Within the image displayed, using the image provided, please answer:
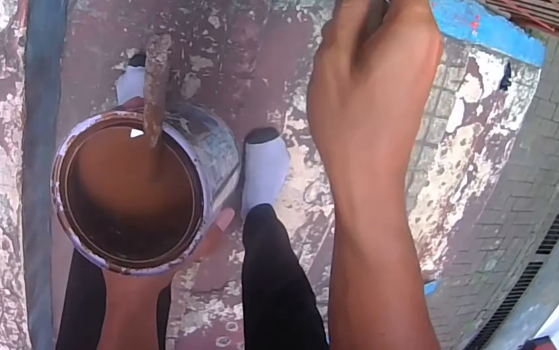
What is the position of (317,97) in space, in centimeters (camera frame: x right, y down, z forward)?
(2.1, -4.2, 22.2)

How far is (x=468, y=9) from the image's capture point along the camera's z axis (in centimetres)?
111.5

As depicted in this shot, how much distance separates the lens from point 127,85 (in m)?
0.706

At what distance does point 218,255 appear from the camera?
1.191 m

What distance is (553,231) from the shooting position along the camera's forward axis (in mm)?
2761

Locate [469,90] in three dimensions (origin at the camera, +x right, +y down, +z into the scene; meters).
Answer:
(0.784, -0.296, 1.516)

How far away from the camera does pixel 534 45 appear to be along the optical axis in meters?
1.620

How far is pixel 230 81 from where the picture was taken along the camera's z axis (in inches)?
30.54

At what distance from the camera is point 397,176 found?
0.756 ft

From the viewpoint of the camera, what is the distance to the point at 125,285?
323 mm

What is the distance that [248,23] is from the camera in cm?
72.2
